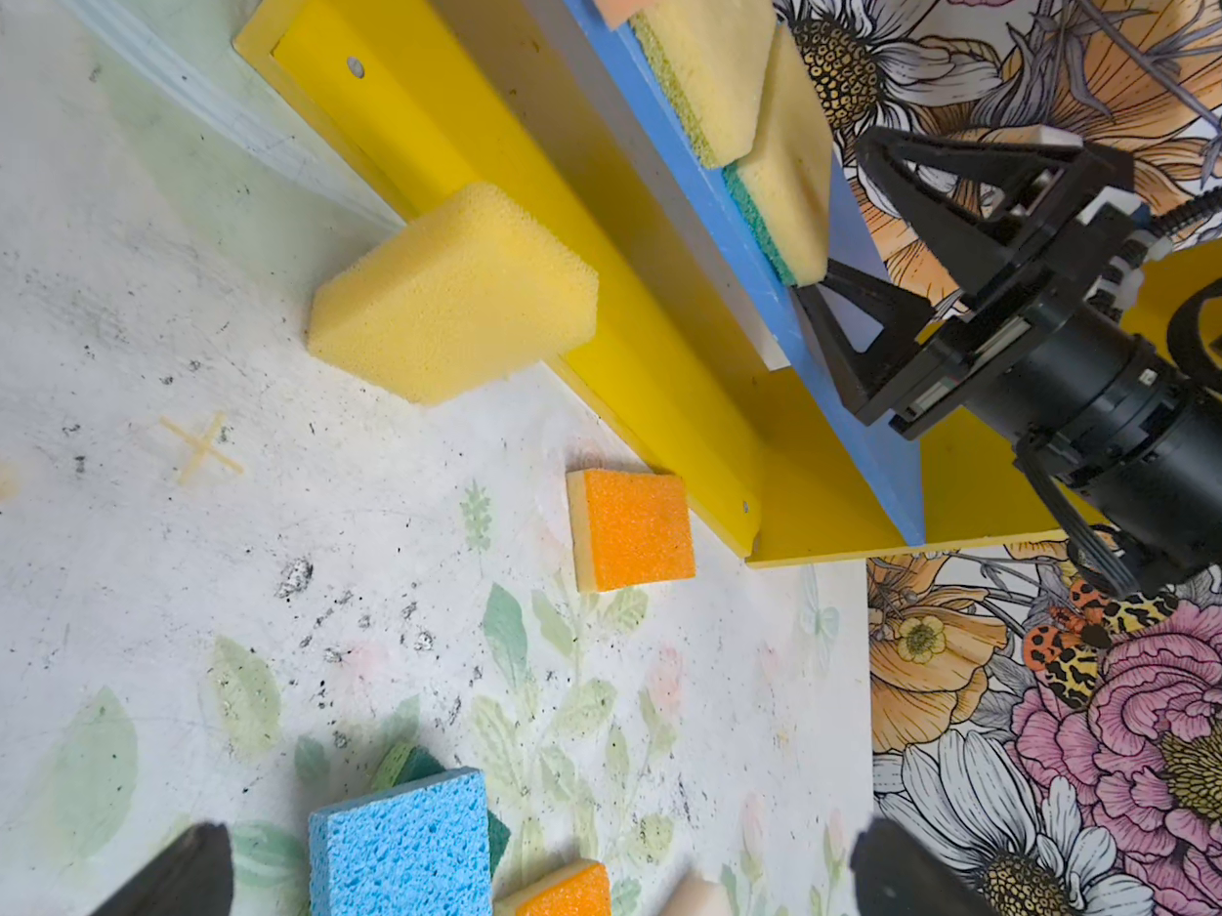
Imagine someone sliding the small yellow sponge at 469,296 over to the faint yellow cross at 202,442. Right or left, in the image? Left.
quick one: in the image, would the faint yellow cross at 202,442 go down or up to get to the small yellow sponge at 469,296? Up.
Looking at the gripper camera image, is the small yellow sponge at 469,296 wider than 4 cm? Yes or no? Yes.
